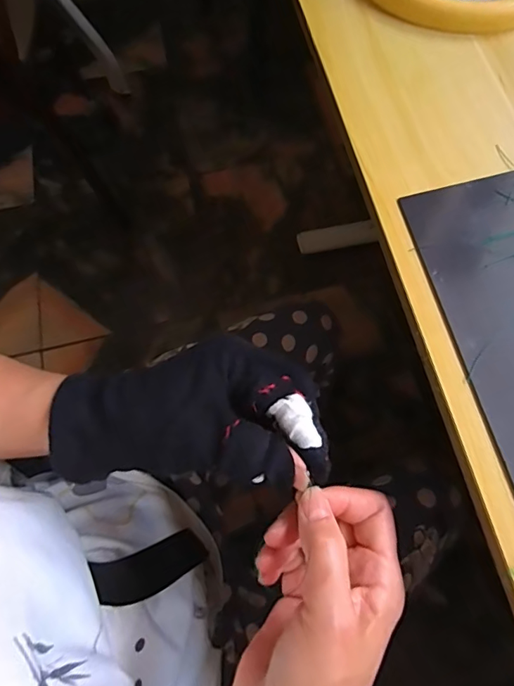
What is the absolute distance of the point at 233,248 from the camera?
3.854 feet

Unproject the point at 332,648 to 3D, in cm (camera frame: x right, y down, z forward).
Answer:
(3.5, 13.4, 22.7)

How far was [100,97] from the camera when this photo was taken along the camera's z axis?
1.348m

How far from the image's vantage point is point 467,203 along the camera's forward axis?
0.279m

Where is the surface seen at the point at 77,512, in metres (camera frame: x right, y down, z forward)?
(-0.139, 0.130, 0.407)

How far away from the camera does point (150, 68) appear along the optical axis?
4.483ft

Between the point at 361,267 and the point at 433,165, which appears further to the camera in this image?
the point at 361,267

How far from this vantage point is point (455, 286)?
266 millimetres

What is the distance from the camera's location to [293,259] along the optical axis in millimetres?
1150

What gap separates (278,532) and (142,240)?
3.441 ft

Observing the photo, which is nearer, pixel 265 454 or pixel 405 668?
pixel 265 454

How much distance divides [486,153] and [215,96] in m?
1.301

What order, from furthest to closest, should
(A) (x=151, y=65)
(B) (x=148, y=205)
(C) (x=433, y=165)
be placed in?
(A) (x=151, y=65), (B) (x=148, y=205), (C) (x=433, y=165)

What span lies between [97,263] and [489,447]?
3.616 feet

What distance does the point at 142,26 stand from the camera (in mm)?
1459

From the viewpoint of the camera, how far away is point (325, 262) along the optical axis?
1.137 metres

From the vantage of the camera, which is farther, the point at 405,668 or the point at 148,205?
the point at 148,205

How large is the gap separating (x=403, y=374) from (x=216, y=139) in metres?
0.792

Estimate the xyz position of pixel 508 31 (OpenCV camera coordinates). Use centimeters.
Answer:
(18.4, -22.8, 31.4)

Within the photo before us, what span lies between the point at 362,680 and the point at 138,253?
1.091 m

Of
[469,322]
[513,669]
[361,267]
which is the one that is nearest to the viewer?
[469,322]

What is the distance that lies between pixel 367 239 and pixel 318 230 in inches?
4.91

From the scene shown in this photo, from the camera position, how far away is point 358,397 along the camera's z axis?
1.088 meters
